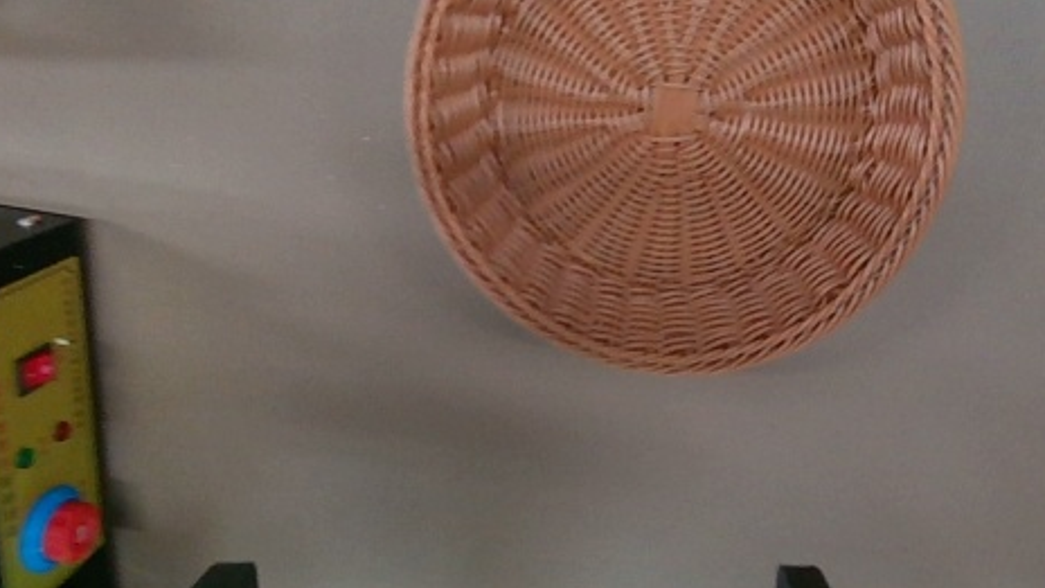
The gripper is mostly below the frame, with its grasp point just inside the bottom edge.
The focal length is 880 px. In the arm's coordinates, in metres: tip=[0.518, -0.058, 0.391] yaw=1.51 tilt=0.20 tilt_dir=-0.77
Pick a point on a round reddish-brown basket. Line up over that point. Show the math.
Round reddish-brown basket: at (685, 66)
Spot straight below the gripper: (645, 189)
Offset right in the picture ≈ 0.023 m
Offset up in the picture ≈ 0.072 m
Picture right, in the arm's axes = (cos(yaw), sin(yaw)) = (cos(1.51), sin(1.51)) = (0.061, 0.998)
Picture up, in the arm's axes = (-sin(yaw), cos(yaw)) = (-0.998, 0.061)
Move = offset right * picture right + offset up * picture up = 0.023 * (0.061, 0.998) + 0.072 * (-0.998, 0.061) = (-0.070, 0.027) m
Target = tip + move = (0.518, -0.058) + (-0.070, 0.027) = (0.448, -0.031) m
Distance to move = sqrt((-0.070)^2 + 0.027^2) = 0.075 m
Already lined up (within 0.02 m)? 0.075 >= 0.02, so no
